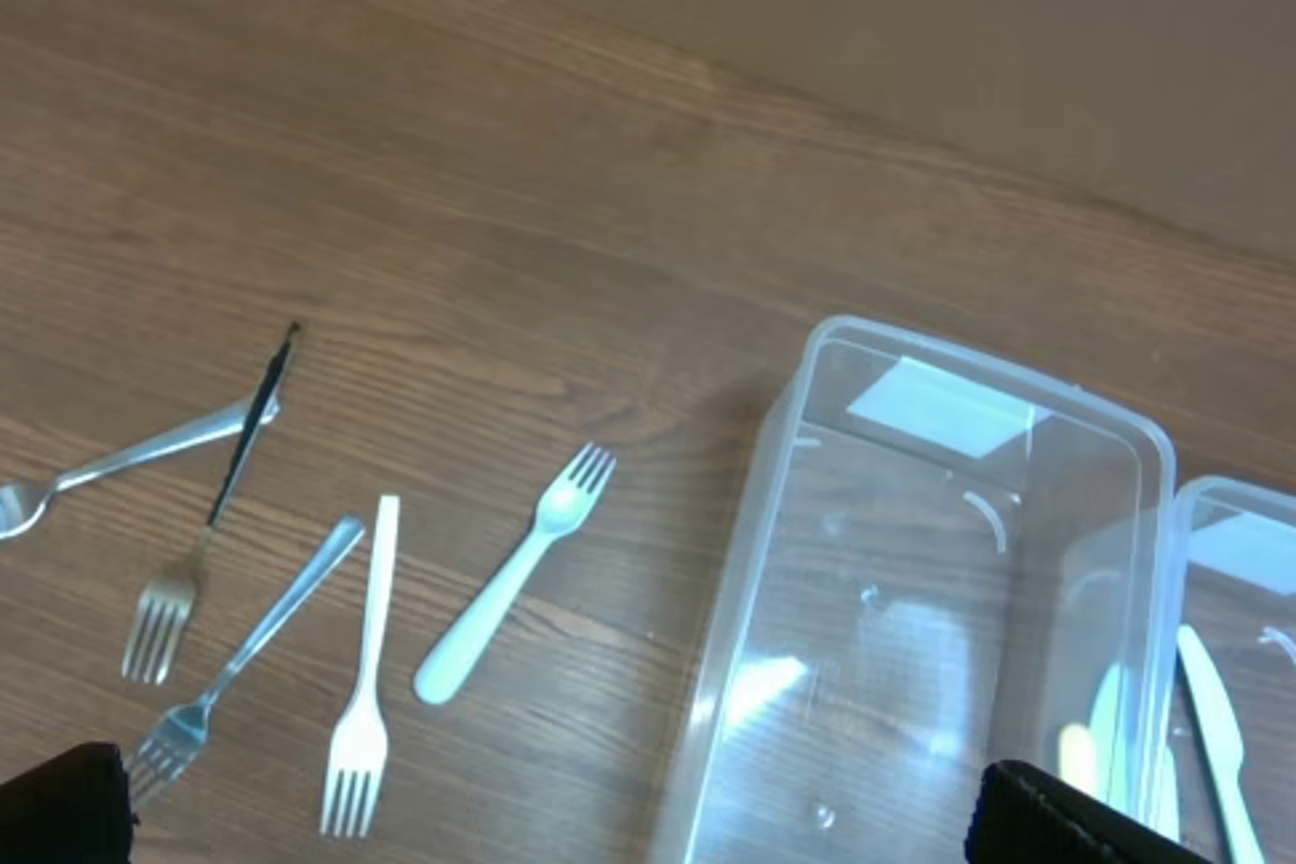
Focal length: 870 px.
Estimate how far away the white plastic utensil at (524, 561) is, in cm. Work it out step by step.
Actual span ≈ 16.3 cm
Edge pixels: (426, 699), (605, 450)
Apparent span = √((605 - 426)² + (699 - 450)²) = 307 px
Distance = focal length × actual span / apparent span = 870 × 16.3 / 307 = 46.2 cm
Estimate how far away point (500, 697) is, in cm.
43.8
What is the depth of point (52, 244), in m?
0.482
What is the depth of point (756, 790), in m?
0.439
